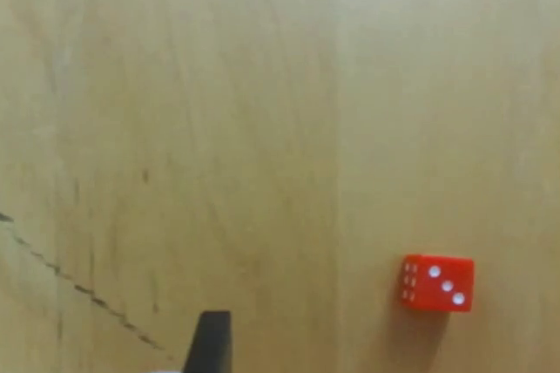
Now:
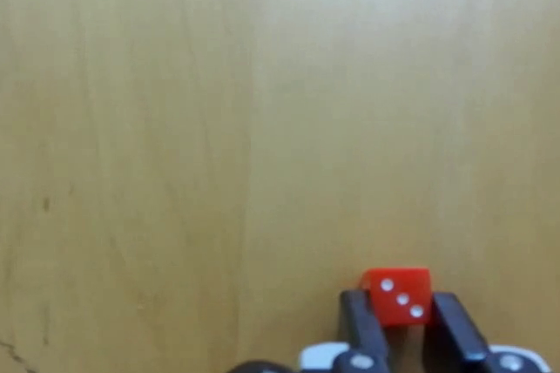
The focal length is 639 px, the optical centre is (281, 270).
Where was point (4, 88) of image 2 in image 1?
[96, 63]
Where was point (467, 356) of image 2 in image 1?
on the gripper
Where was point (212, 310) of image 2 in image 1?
[310, 270]
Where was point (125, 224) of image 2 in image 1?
[223, 192]
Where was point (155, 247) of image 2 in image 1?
[252, 213]
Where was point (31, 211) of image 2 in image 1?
[131, 184]
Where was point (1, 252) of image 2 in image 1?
[105, 225]
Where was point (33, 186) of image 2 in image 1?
[131, 160]
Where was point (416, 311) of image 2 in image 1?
moved
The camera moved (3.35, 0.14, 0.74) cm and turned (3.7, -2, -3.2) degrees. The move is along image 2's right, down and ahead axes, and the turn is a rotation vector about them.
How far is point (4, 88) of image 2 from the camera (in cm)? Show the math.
Same point in image 1: (96, 63)
Lens distortion: small
Without the rotation = (96, 63) rotated by (-3.7, 2, 3.2) degrees = (134, 100)
Disparity in x = 134 - 4 = 130 px
Pixels from centre = 134 - 281 = -147 px
Depth = (focal length × move right - pixels from centre × move ahead) / disparity = (639 × 3.35 - (-147) × 0.74) / 130 = (2140.65 - (-108.78)) / 130 = 2249.43 / 130 = 17.3 cm
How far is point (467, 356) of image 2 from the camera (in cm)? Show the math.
Same point in image 1: it moves with the camera, so can't triangulate
Depth by eye ≈ 13.2 cm
